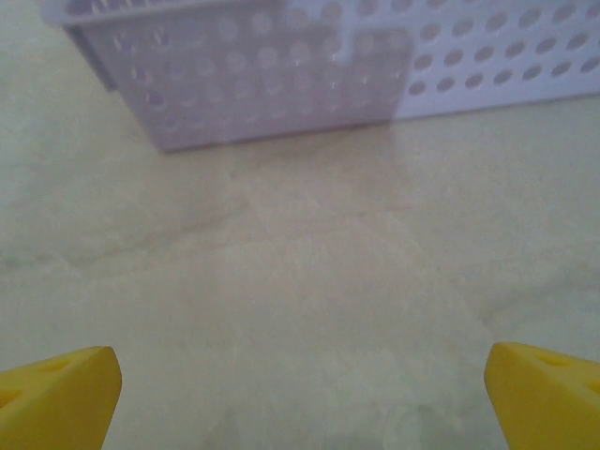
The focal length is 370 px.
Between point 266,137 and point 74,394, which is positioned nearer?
point 74,394

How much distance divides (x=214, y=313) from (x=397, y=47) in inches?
5.99

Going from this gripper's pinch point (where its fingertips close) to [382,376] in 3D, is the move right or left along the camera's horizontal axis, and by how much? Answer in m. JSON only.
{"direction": "right", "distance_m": 0.031}

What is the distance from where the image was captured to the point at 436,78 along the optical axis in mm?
195

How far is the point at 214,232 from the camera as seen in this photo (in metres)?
0.180

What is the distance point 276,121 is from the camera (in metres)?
0.205

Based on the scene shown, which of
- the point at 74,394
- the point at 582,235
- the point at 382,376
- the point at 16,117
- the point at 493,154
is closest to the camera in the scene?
the point at 74,394

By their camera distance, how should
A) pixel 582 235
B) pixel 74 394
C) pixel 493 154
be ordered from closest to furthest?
pixel 74 394, pixel 582 235, pixel 493 154

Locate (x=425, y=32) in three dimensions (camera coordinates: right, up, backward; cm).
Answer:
(6.2, 9.3, -17.5)

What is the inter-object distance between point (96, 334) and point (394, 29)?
192 mm

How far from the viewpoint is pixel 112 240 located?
0.184 metres

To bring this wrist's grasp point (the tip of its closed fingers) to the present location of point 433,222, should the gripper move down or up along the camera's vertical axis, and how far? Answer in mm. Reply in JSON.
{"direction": "up", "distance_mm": 37}

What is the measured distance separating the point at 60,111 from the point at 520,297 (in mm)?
291

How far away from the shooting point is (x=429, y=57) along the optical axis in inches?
7.34

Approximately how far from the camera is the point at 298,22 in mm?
159

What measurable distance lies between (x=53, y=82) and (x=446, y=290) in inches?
11.74

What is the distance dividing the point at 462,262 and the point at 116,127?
21.5cm

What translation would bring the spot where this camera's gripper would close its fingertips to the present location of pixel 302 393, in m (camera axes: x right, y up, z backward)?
(0.001, -0.027, -0.044)

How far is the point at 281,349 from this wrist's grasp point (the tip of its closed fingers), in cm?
5.6

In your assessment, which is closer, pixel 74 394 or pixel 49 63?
pixel 74 394

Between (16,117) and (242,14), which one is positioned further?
(16,117)

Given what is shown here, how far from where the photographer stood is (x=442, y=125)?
205 mm

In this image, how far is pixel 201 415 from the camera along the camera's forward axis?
136 millimetres

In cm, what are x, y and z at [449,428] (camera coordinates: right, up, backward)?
(5.3, -7.0, -12.6)

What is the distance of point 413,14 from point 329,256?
117 mm

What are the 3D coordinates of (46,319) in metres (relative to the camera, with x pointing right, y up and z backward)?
(-0.112, -0.042, -0.164)

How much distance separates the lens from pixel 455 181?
0.183 metres
